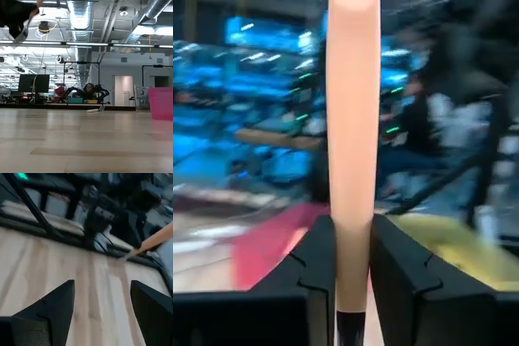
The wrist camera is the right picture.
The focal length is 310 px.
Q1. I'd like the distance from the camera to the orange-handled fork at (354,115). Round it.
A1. 0.1 metres

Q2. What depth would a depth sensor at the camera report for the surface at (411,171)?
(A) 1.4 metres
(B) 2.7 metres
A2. (B)

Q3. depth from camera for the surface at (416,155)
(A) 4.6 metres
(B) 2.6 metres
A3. (B)

